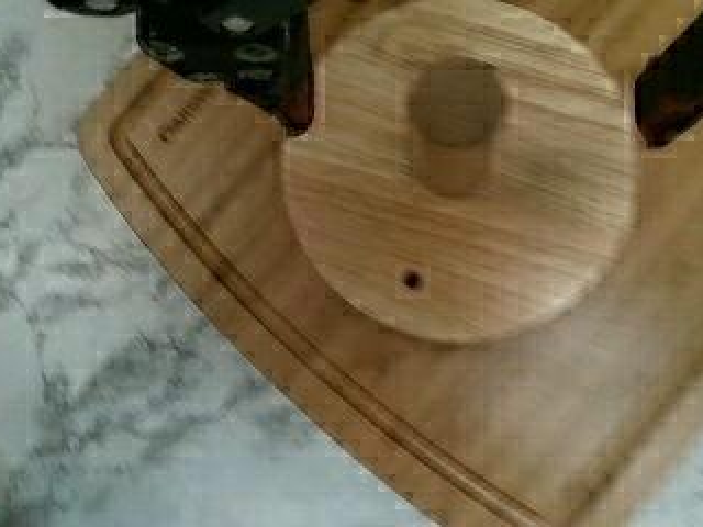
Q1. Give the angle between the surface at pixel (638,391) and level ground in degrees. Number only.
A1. 3

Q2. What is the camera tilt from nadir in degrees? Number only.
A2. 12

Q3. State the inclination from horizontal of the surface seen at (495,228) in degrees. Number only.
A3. 2

